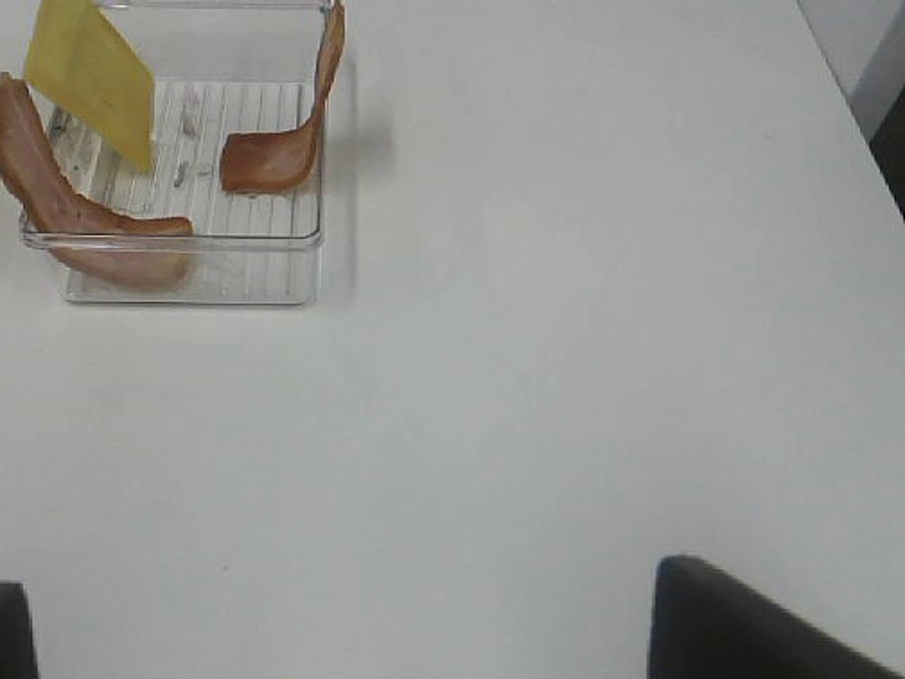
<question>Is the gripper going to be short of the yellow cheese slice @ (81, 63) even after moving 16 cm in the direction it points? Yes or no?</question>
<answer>yes</answer>
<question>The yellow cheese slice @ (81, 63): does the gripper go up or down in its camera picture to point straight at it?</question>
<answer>up</answer>
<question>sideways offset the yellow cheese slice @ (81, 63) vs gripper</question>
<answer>11.6 cm left</answer>
